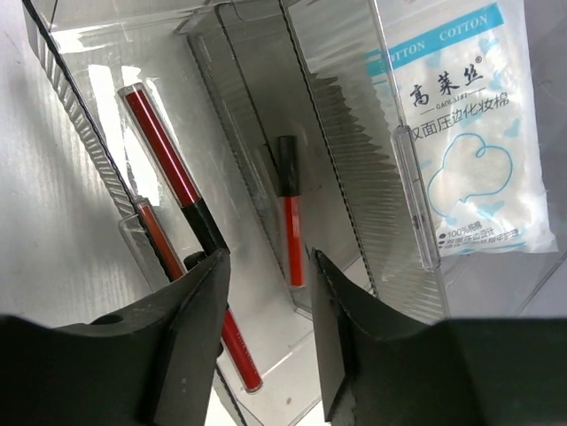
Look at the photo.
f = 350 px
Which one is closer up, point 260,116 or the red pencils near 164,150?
the red pencils near 164,150
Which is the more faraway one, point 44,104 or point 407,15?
point 44,104
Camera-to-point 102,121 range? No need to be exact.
22 cm
